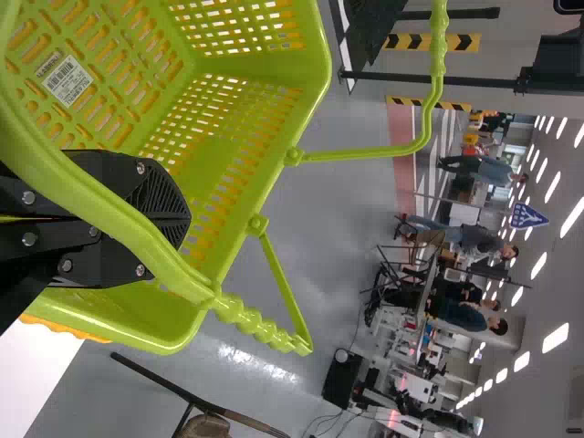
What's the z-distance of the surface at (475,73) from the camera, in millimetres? Looks like 2940 millimetres.
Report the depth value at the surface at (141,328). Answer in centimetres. Roughly 27.5 centimetres.
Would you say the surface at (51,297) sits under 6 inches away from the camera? No.
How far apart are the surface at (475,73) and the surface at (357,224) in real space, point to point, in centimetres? About 175.6 centimetres apart.
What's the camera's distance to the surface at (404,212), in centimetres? Maybe 569.4 centimetres.
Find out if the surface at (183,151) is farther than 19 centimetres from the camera Yes.
